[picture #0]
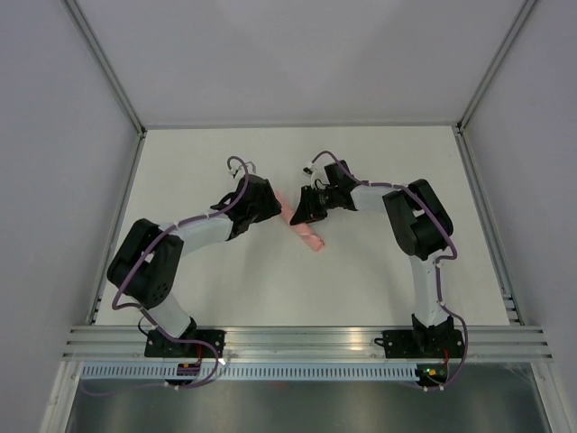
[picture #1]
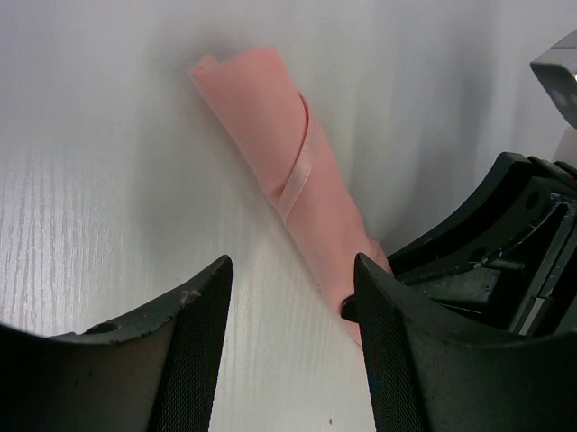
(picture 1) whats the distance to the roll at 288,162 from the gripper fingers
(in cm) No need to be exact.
5 centimetres
